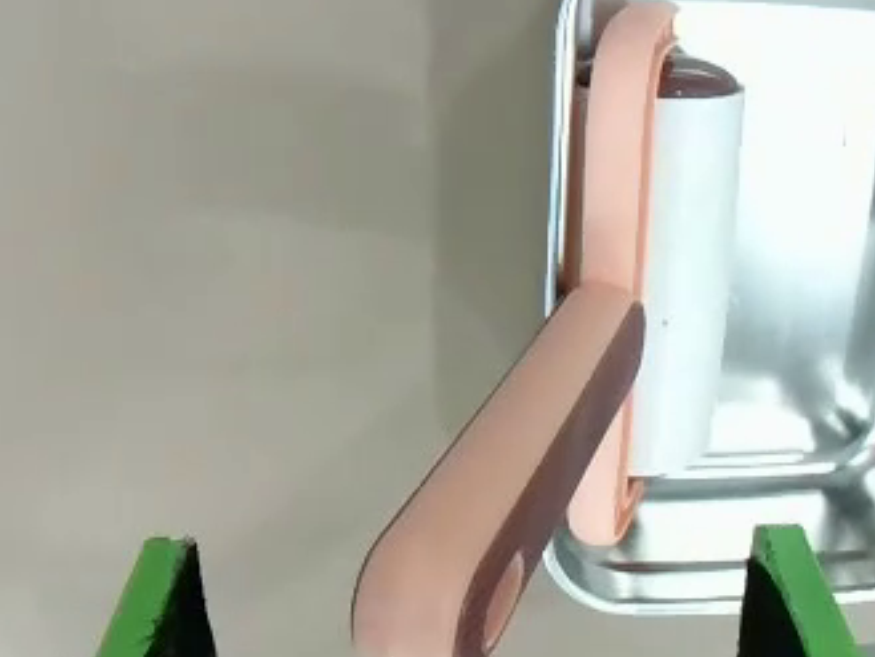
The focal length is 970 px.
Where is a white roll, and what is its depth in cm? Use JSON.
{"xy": [695, 121], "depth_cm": 21.0}
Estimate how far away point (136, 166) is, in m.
0.259
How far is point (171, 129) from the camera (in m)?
0.255
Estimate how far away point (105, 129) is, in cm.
25.5
